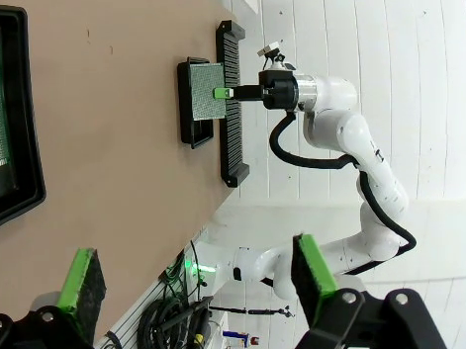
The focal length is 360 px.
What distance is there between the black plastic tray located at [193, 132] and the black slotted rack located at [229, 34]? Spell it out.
Forty-one centimetres
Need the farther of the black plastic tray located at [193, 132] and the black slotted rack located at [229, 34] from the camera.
The black slotted rack
